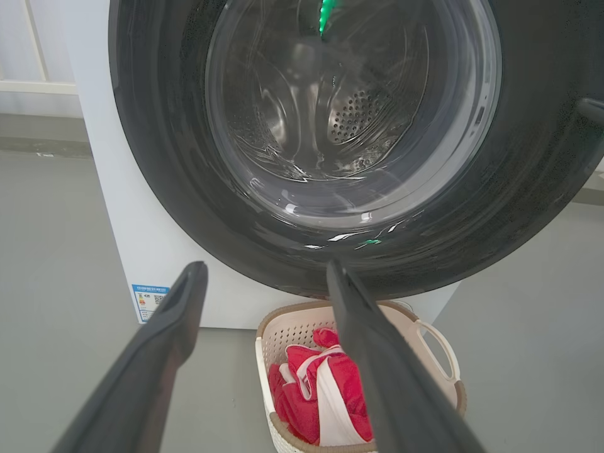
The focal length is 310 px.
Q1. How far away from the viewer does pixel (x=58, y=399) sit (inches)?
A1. Measured from the camera, pixel (x=58, y=399) is 17in away.

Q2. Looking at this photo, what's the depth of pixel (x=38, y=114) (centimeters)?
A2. Measured from the camera, pixel (x=38, y=114) is 110cm away.

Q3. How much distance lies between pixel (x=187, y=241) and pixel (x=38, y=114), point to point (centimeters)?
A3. A straight line from pixel (x=187, y=241) to pixel (x=38, y=114) would be 119cm long.

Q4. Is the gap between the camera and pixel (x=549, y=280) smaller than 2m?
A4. yes

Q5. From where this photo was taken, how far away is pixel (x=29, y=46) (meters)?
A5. Relative to the camera, pixel (x=29, y=46) sits at a depth of 0.94m.

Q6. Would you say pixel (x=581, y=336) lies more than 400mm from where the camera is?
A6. yes

